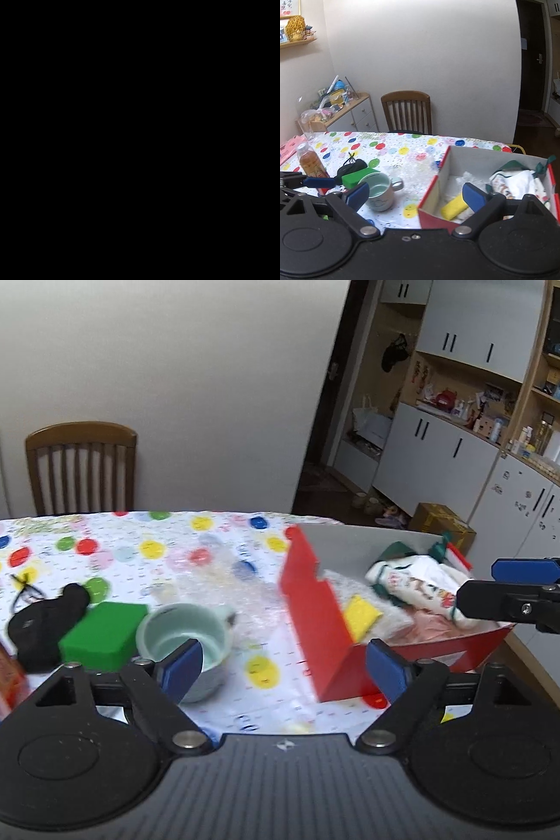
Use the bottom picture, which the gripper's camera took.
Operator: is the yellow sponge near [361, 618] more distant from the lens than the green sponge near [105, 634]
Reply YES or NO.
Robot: YES.
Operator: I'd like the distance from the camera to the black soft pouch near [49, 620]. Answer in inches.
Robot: Approx. 12.1 in.
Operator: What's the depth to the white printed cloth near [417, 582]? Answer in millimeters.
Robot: Approx. 404 mm.
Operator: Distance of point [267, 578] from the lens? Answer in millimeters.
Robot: Approx. 498 mm.
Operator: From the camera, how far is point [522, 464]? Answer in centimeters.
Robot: Approx. 143.8 cm.
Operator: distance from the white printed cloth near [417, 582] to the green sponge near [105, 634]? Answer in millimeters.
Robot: Approx. 380 mm.
